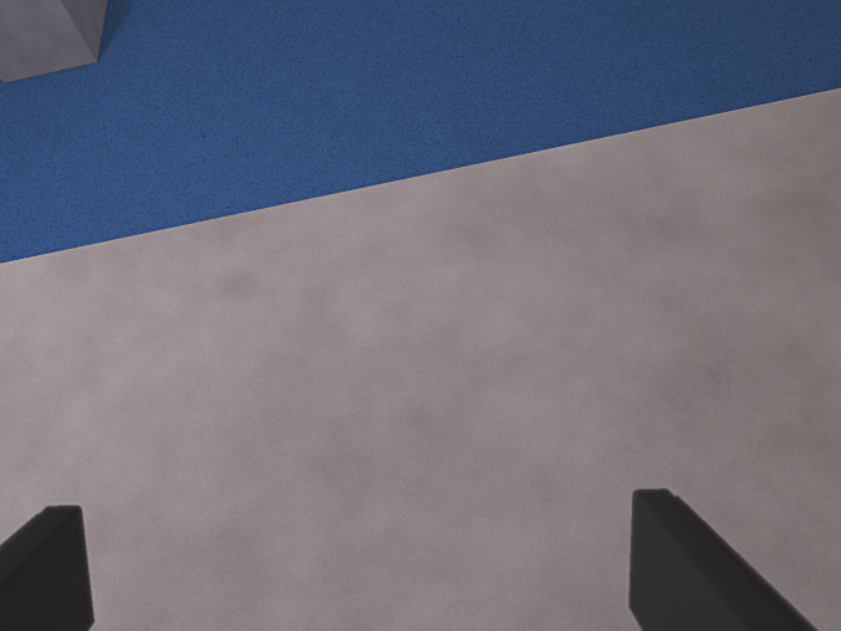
In the tool frame, what is the left/right and up/down move toward point [428, 615], in metres? Answer in a sentence.
=> I'd say 0.016 m to the right and 0.061 m down.
How far apart are the jaw tips and point [65, 264], in metres? Tell me briefly.
=> Around 0.238 m, I'd say.
Q: how far are the fingertips from point [534, 500], in metres? Tell me briefly.
=> 0.112 m away.
Report the distance point [428, 615] lies ahead of the fingertips along the gripper's heading. Answer in metres. Answer in a sentence.
=> Point [428, 615] is 0.076 m ahead.
